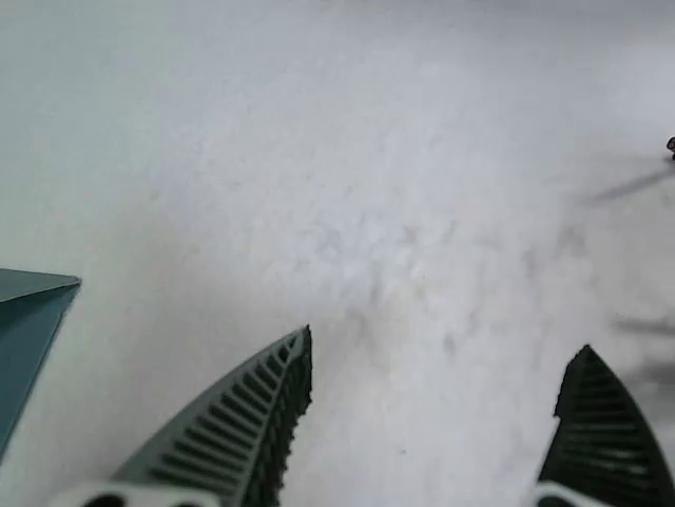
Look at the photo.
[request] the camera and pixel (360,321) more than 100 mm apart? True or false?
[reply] true
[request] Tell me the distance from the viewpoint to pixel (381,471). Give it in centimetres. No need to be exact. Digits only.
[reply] 17
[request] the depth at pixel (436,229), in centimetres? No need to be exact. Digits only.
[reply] 21
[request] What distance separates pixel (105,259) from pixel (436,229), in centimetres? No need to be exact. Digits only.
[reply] 15
